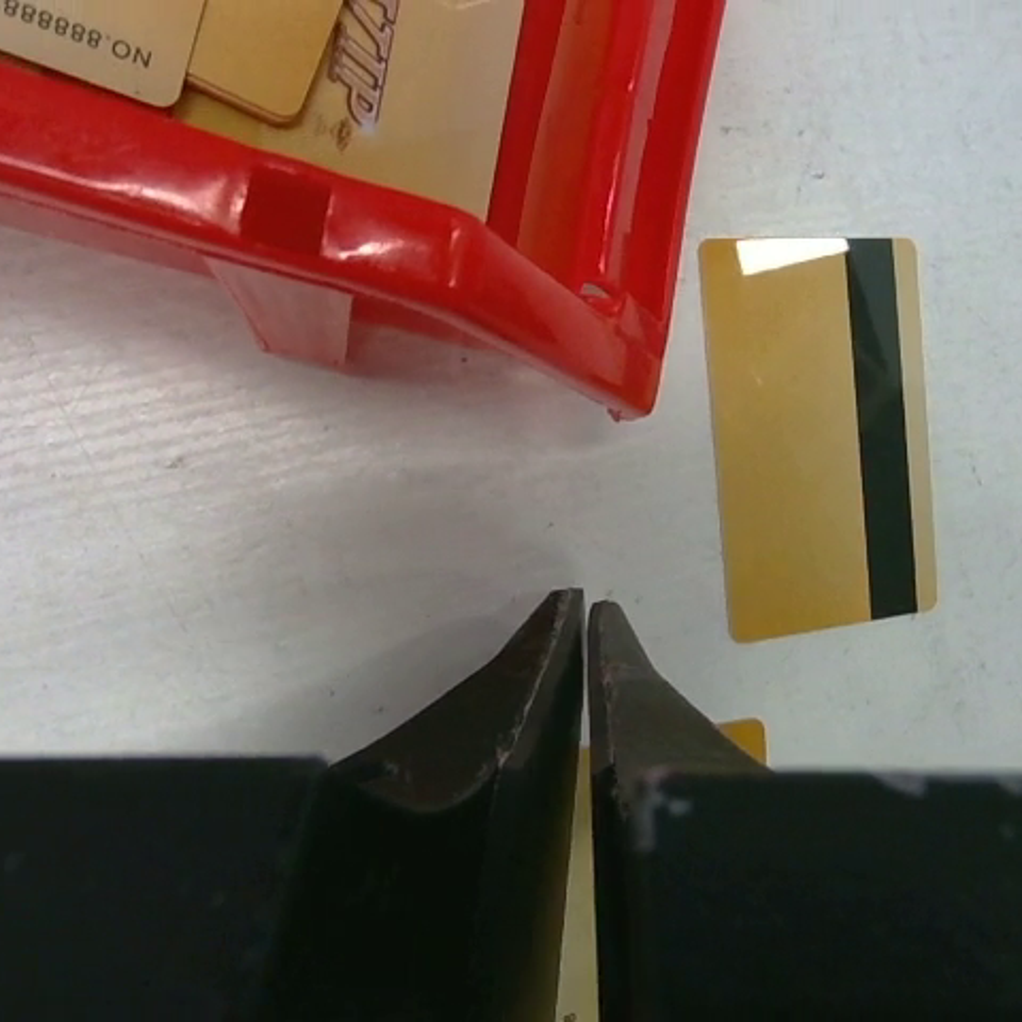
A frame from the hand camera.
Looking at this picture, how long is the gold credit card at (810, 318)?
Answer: Approx. 8.4 centimeters
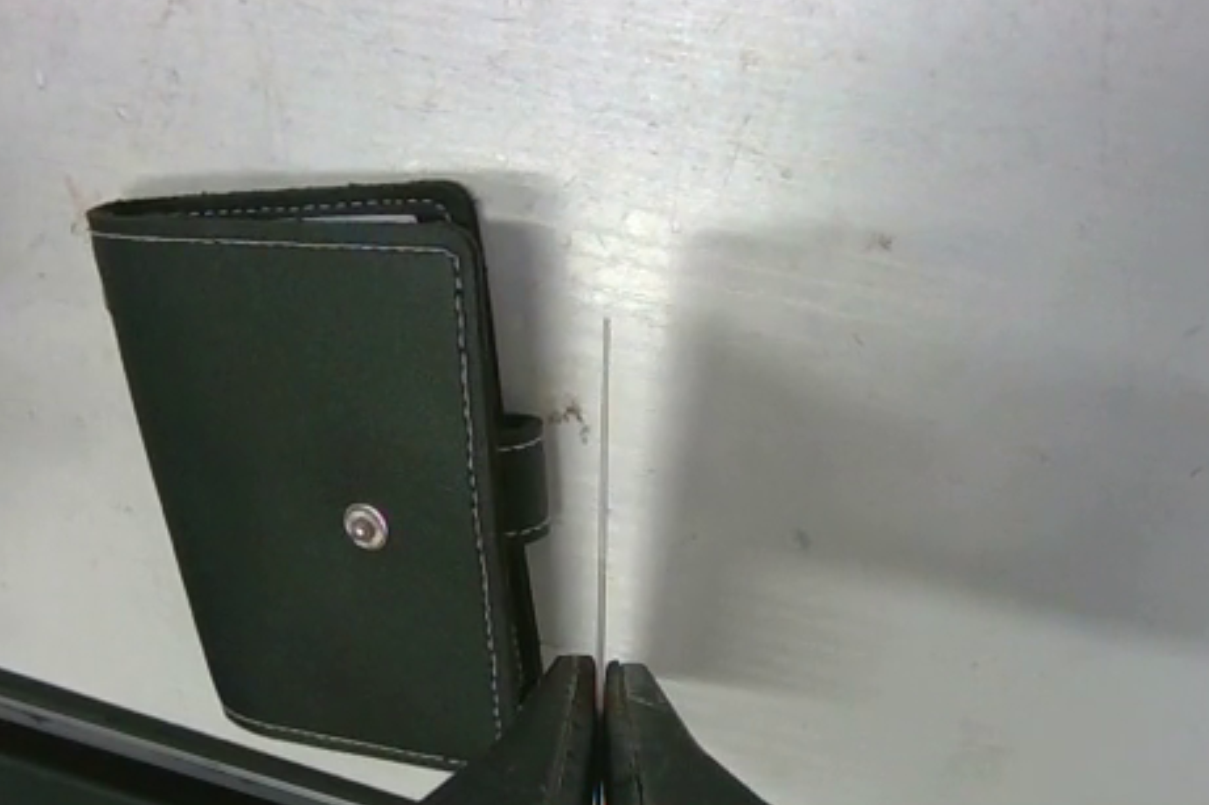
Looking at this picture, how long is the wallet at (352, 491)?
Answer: Approx. 10.9 centimeters
